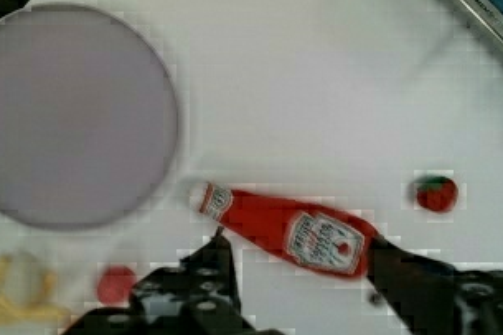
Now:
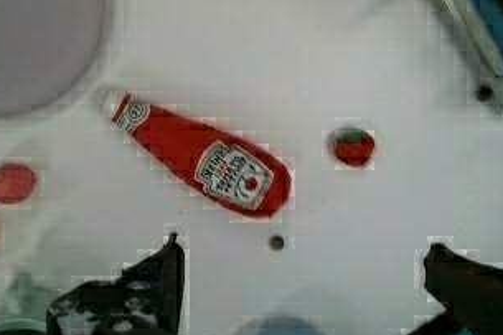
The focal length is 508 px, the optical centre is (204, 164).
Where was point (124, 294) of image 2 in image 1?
on the gripper
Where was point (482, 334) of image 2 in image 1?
on the gripper
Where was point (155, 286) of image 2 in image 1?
on the gripper
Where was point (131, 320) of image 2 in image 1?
on the gripper
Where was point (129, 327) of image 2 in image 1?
on the gripper
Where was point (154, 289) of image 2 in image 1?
on the gripper
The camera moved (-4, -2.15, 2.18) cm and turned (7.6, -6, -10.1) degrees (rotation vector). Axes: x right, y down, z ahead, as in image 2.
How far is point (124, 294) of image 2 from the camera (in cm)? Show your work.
Same point in image 1: it moves with the camera, so can't triangulate
Depth ≈ 11.7 cm
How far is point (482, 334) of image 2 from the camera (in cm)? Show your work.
Same point in image 1: it moves with the camera, so can't triangulate
Depth ≈ 14.1 cm
